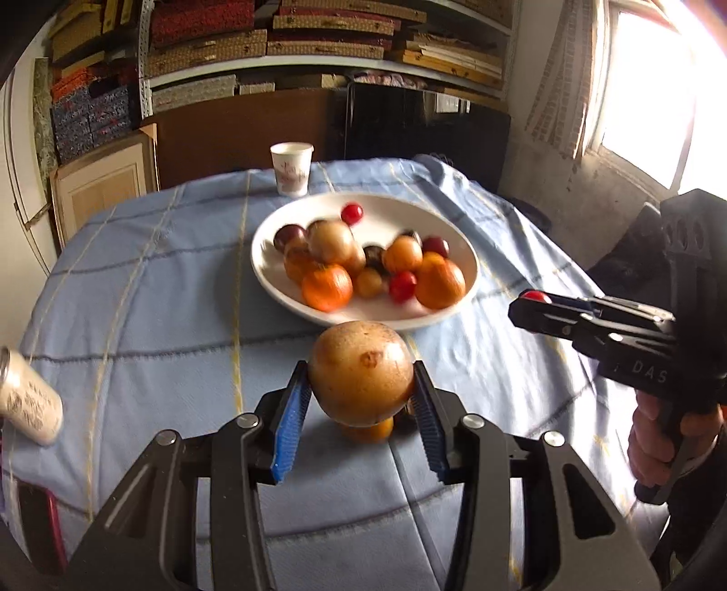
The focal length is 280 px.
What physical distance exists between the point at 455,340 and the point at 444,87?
1453mm

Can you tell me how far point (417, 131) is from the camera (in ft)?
3.75

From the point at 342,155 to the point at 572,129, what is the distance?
1.16 metres

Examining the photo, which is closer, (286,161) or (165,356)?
(165,356)

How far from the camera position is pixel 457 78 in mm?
1079

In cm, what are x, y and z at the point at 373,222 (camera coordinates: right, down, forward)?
(1.9, -11.0, 39.0)

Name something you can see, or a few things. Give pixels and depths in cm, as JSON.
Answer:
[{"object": "dark blemish", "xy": [371, 358], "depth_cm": 10.1}, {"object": "blue checked tablecloth", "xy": [159, 296], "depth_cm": 25.9}]

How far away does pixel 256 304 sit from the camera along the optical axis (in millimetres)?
268

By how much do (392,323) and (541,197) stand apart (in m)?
1.59

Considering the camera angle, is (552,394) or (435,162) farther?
(435,162)

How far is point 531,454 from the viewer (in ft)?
0.21

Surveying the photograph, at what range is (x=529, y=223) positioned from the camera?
0.44m

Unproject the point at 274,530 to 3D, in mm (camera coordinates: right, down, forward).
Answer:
(-56, 151, 130)

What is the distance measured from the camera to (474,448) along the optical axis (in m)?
0.07

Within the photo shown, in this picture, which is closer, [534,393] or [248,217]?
[534,393]

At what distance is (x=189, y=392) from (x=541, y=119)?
1.74 metres

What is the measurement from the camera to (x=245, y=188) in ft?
1.52

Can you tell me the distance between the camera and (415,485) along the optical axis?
163mm
